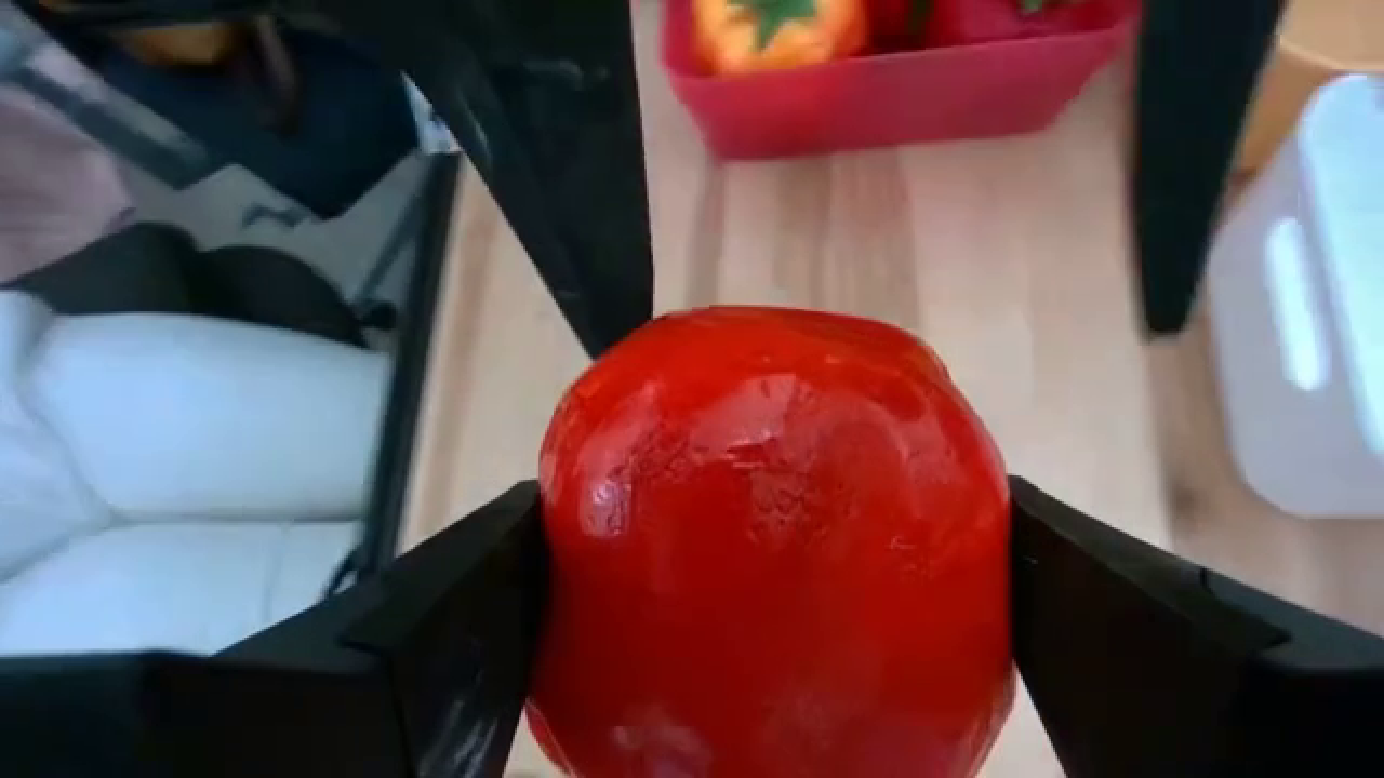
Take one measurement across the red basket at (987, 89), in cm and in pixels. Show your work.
Physical size ≈ 17.0 cm
Edge pixels: (672, 77), (1073, 95)
Size in pixels = √((1073 - 672)² + (95 - 77)²) = 401 px
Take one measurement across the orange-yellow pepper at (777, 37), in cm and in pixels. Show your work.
Physical size ≈ 7.1 cm
Edge pixels: (697, 37), (866, 37)
Size in pixels = 866 - 697 = 169 px
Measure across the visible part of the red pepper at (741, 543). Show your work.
Physical size ≈ 5.8 cm
Edge pixels: (550, 543), (1006, 543)
Size in pixels = 1006 - 550 = 456 px
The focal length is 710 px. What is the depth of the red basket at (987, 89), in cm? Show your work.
Distance from the camera = focal length · physical size / size in pixels = 710 · 17.0 / 401 = 30.1 cm
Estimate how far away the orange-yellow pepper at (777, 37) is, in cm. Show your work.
Distance from the camera = focal length · physical size / size in pixels = 710 · 7.1 / 169 = 29.8 cm
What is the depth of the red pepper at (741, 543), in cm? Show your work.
Distance from the camera = focal length · physical size / size in pixels = 710 · 5.8 / 456 = 9.0 cm
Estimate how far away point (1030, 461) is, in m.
0.28
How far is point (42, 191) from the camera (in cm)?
112.0
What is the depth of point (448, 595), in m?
0.07
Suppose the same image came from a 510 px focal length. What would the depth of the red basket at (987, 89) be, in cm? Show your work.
Distance from the camera = focal length · physical size / size in pixels = 510 · 17.0 / 401 = 21.6 cm
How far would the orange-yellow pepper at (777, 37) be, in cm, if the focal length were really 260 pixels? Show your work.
Distance from the camera = focal length · physical size / size in pixels = 260 · 7.1 / 169 = 10.9 cm
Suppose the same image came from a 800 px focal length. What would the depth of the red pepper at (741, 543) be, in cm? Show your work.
Distance from the camera = focal length · physical size / size in pixels = 800 · 5.8 / 456 = 10.2 cm
